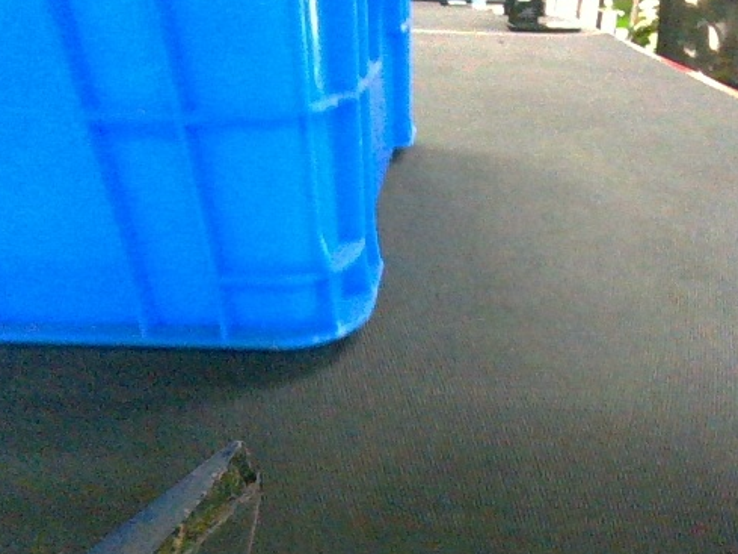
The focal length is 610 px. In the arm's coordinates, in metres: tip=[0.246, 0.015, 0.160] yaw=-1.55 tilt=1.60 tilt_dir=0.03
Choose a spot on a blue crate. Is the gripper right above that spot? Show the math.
Blue crate: pixel (168, 135)
Going straight down, the gripper lands: below the image
Gap right in the image: about -0.098 m
Gap up in the image: about 0.109 m
Image right, in the arm's axes = (cos(yaw), sin(yaw)) = (cos(-1.55), sin(-1.55)) = (0.021, -1.000)
Image up, in the arm's axes = (-sin(yaw), cos(yaw)) = (1.000, 0.021)
Move = gap right * image right + gap up * image up = -0.098 * (0.021, -1.000) + 0.109 * (1.000, 0.021) = (0.107, 0.100) m
New position = tip + move = (0.246, 0.015) + (0.107, 0.100) = (0.353, 0.115) m
Length of the move = sqrt(0.107^2 + 0.100^2) = 0.146 m
Lined up (within 0.02 m)? 0.146 >= 0.02, so no
